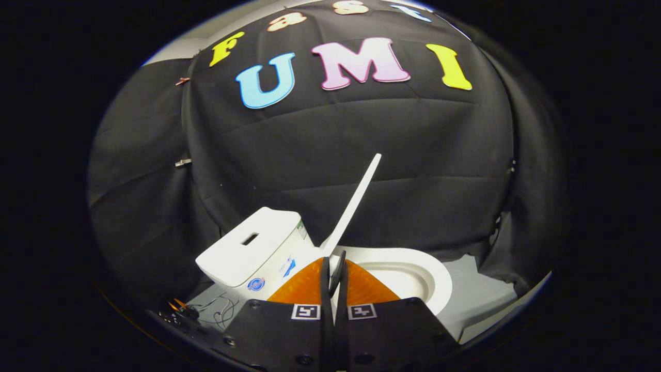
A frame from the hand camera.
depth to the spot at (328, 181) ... 803 millimetres
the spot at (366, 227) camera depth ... 871 millimetres
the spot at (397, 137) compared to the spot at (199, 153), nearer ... the spot at (397, 137)
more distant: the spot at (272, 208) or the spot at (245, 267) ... the spot at (272, 208)
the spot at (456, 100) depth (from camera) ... 479 millimetres
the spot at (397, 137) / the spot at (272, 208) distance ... 817 millimetres
